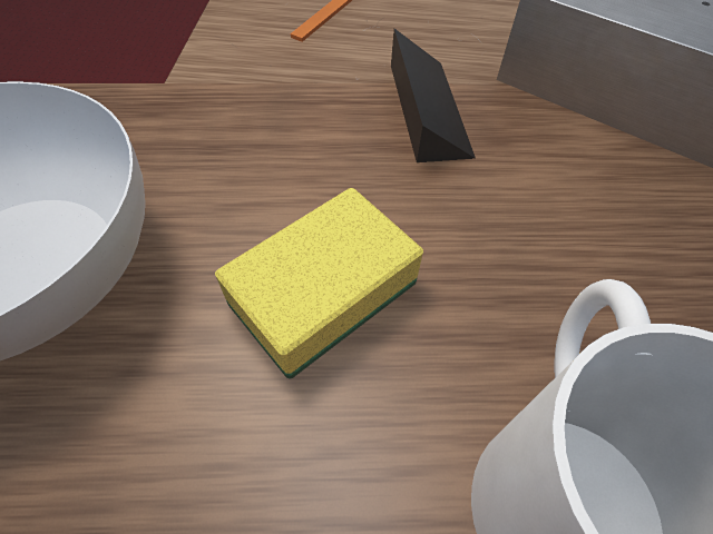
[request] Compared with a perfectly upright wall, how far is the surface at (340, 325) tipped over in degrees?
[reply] 0
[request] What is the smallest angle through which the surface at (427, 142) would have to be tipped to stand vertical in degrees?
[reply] 0
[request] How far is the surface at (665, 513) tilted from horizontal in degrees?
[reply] 90
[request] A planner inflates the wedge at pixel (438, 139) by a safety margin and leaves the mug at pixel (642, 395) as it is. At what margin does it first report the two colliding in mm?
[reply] 144
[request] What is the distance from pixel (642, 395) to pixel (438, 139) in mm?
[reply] 190
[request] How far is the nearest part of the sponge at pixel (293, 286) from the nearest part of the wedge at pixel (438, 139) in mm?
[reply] 68
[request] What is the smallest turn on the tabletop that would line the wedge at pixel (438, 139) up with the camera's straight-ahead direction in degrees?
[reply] 8
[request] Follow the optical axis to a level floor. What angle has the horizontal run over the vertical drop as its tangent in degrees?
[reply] 34
